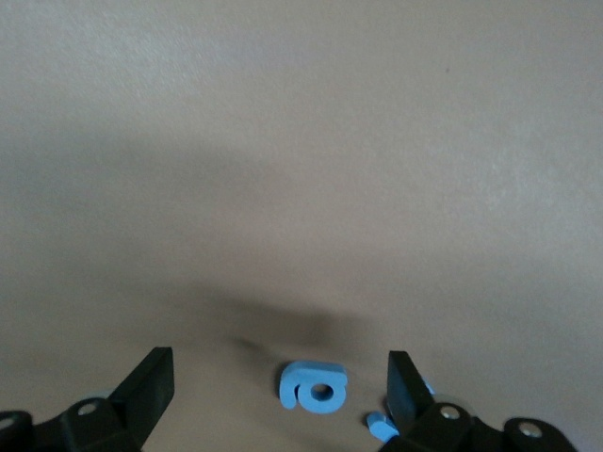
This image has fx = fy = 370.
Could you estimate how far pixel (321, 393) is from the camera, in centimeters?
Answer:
18.6 centimeters
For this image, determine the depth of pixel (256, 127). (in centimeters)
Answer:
16.8 centimeters
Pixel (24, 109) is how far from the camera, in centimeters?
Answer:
16.9 centimeters
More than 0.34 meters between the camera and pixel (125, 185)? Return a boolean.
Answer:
False
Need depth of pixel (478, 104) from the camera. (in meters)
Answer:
0.164 meters
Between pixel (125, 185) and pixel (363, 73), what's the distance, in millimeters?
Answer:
122 millimeters
